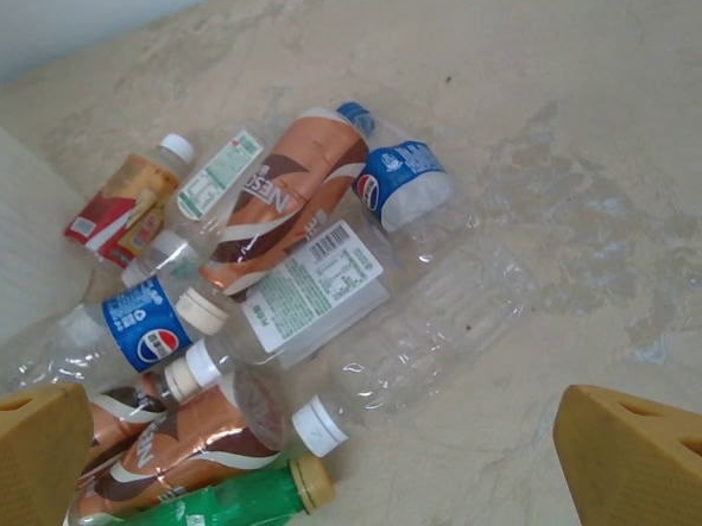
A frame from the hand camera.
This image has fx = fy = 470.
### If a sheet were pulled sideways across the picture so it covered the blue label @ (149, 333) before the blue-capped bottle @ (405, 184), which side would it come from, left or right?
left

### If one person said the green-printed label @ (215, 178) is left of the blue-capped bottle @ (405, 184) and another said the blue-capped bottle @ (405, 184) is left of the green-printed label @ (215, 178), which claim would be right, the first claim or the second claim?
the first claim

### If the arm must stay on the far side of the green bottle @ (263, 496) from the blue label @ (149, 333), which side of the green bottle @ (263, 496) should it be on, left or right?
right

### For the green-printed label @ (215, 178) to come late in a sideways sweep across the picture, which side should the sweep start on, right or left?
right

